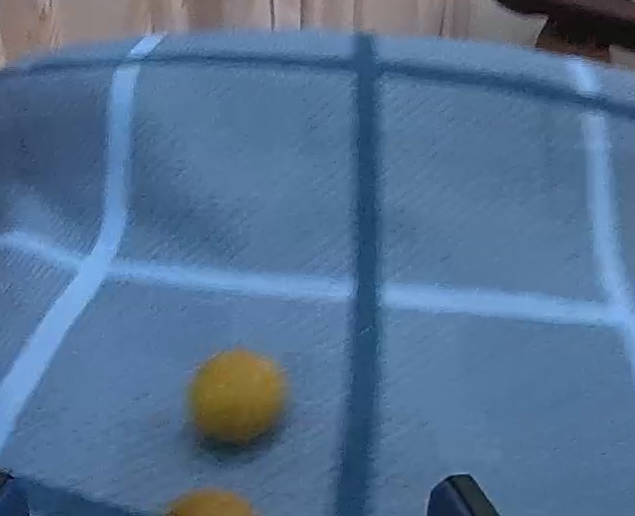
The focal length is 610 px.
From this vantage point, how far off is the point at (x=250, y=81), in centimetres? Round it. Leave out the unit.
25
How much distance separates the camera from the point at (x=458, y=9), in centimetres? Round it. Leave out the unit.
224
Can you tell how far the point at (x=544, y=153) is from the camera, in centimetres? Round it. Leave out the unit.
24
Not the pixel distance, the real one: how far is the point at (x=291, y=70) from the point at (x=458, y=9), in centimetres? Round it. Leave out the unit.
226
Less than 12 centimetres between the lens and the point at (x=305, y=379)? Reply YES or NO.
NO.
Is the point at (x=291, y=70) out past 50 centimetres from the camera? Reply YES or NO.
NO.
